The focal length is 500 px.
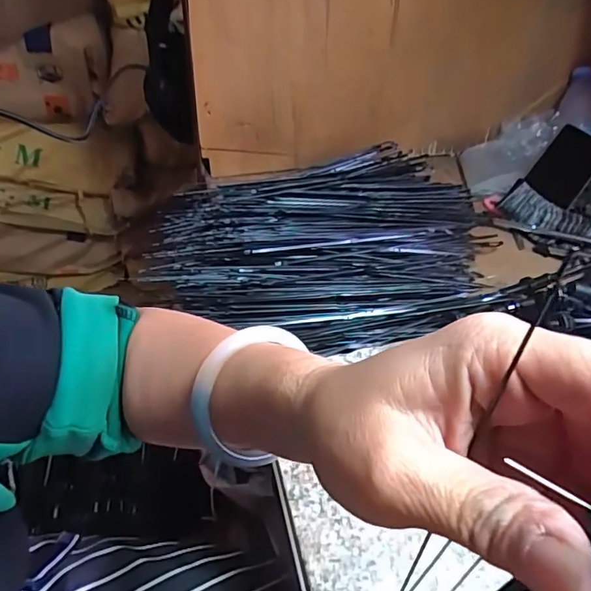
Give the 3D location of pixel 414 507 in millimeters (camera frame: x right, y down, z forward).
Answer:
(30, 53, 128)

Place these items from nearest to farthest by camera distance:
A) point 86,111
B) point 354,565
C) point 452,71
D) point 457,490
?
point 457,490, point 354,565, point 452,71, point 86,111

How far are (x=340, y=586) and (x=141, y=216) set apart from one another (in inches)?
39.01

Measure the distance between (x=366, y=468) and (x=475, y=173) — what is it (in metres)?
0.755

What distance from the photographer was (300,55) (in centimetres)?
66.8

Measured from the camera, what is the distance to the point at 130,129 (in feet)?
3.794

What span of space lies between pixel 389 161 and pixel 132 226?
748 mm

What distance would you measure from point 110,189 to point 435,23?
816mm

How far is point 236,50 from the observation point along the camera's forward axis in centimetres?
65.6

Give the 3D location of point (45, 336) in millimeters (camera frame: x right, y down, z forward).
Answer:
(-143, 23, 290)

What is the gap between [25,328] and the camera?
285mm

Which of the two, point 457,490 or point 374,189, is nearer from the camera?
point 457,490

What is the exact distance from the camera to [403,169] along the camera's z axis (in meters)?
0.657

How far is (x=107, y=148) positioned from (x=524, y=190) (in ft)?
2.936

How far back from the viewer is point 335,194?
599 millimetres

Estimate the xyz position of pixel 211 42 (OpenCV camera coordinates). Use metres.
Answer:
(-0.113, -0.340, 0.654)

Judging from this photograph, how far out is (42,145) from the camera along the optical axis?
42.29 inches

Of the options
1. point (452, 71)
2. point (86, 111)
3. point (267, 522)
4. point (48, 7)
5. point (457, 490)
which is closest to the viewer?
point (457, 490)

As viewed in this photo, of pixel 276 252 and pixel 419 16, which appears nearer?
pixel 276 252

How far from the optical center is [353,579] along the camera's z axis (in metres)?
0.344

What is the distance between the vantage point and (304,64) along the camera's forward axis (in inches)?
26.90

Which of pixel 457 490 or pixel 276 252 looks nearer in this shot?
pixel 457 490

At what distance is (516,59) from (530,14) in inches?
3.08
